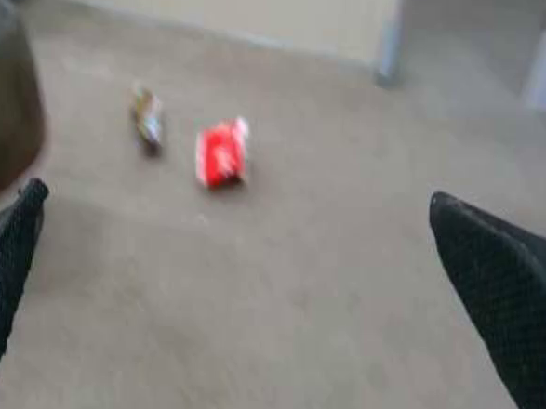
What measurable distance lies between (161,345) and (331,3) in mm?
1077

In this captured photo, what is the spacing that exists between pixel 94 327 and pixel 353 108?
0.823 metres

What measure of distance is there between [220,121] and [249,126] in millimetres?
66

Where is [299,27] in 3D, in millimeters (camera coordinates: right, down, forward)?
(76, -409, 1436)

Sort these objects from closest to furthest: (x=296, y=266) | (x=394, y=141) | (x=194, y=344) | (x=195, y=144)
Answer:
(x=194, y=344)
(x=296, y=266)
(x=195, y=144)
(x=394, y=141)

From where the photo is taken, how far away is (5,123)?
474mm

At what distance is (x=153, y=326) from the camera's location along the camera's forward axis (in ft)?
1.862

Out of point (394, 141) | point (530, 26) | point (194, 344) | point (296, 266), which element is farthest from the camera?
point (530, 26)

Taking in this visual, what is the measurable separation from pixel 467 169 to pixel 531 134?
30.8cm

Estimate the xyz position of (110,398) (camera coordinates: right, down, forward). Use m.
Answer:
(-0.181, 0.163, 0.483)

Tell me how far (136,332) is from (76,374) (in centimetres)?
8.4

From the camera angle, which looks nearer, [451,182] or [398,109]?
[451,182]

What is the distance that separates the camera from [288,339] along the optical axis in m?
0.595

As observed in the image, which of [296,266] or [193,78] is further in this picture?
[193,78]

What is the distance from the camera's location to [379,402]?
1.809 feet

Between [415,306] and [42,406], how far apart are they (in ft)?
1.661

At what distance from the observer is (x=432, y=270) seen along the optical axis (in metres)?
0.756

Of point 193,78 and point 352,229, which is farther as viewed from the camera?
point 193,78

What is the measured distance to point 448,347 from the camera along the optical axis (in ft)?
2.091

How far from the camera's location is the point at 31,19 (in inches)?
52.56

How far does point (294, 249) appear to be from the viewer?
2.411 ft

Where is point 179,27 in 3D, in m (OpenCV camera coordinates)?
(-0.306, -0.432, 1.456)

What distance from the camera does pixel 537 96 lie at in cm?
134.8
